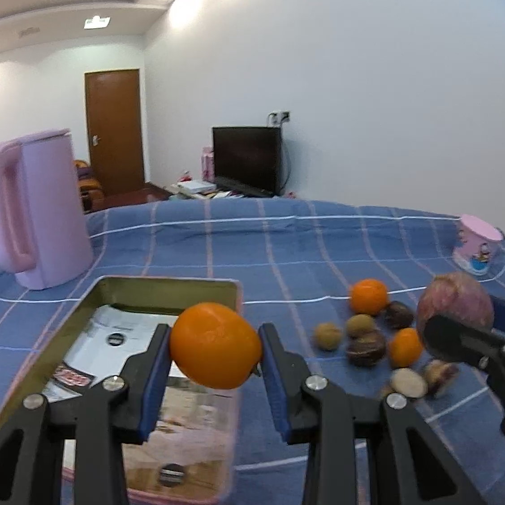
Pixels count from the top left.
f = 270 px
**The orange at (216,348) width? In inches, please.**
1.4 inches

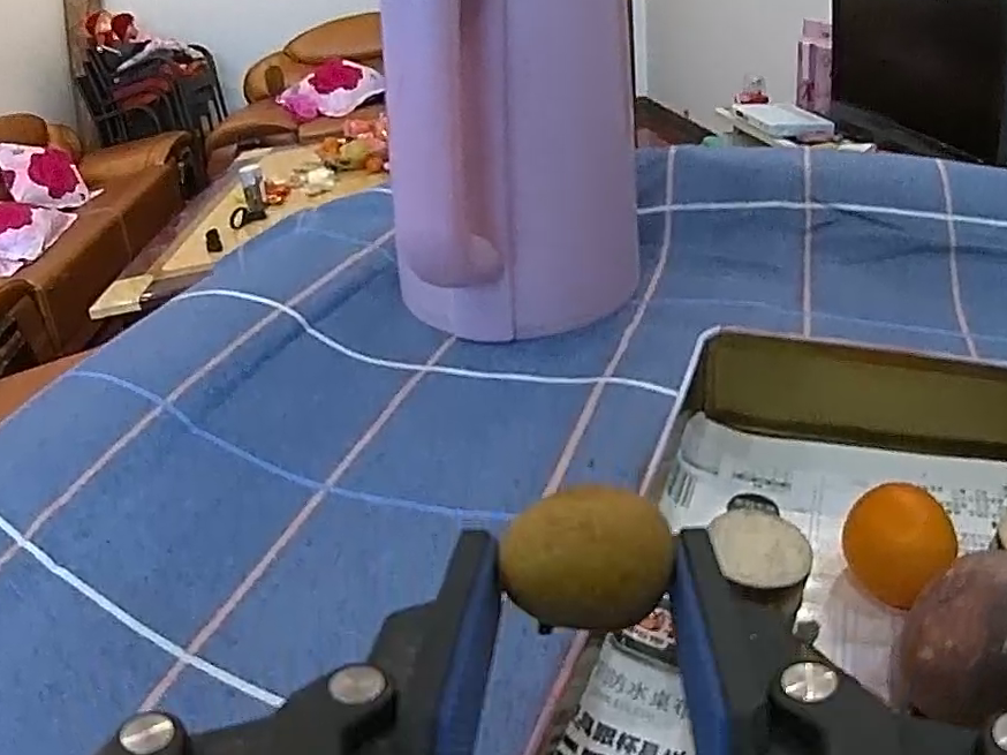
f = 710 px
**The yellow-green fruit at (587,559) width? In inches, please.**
1.1 inches

